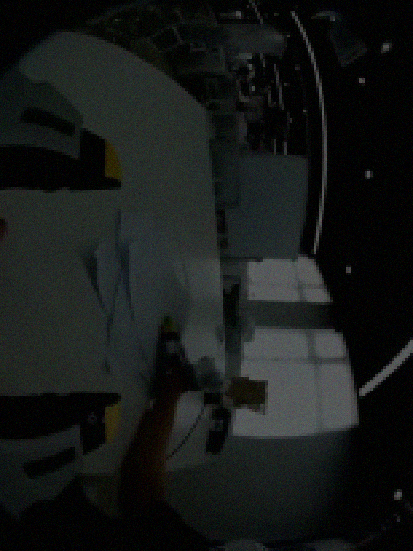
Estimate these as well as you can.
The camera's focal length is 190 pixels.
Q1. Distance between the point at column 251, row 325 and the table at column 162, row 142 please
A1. 253cm

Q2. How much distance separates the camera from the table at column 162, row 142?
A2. 38cm

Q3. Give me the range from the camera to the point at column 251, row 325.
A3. 258cm

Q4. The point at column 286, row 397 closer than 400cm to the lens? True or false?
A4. true

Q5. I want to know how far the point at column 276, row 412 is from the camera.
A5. 179cm

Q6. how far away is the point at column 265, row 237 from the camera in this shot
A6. 147cm

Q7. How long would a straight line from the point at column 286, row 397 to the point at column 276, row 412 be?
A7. 26cm

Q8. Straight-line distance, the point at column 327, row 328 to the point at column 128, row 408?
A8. 332cm

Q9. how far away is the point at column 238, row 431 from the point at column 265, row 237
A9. 213cm

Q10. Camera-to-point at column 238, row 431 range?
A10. 167cm

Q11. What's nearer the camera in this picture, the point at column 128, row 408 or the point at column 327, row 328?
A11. the point at column 128, row 408

